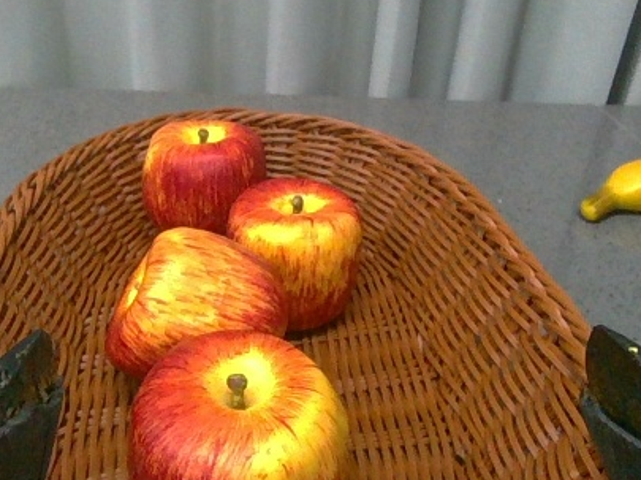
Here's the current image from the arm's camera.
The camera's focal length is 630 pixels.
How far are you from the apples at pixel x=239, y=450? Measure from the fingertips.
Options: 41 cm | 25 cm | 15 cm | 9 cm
9 cm
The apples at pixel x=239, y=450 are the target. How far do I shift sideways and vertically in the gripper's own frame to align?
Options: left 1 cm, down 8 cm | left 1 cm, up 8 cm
left 1 cm, down 8 cm
